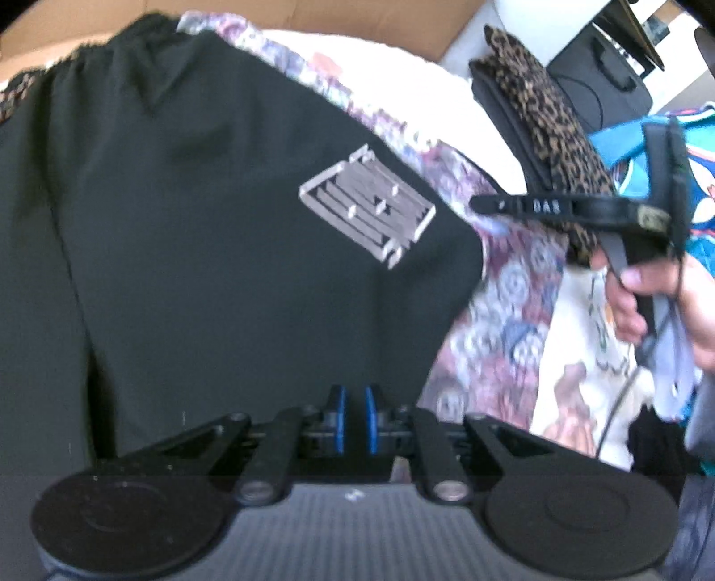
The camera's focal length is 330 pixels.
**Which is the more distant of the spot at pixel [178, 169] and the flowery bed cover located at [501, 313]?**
I think the flowery bed cover located at [501, 313].

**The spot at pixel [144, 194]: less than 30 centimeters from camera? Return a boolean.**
True

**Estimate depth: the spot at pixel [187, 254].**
15.3 centimeters, roughly.

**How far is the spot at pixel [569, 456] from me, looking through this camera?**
It's 6.3 centimeters away.

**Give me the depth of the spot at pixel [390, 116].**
Approximately 25.5 centimeters.

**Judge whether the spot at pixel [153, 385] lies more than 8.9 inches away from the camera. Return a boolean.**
False

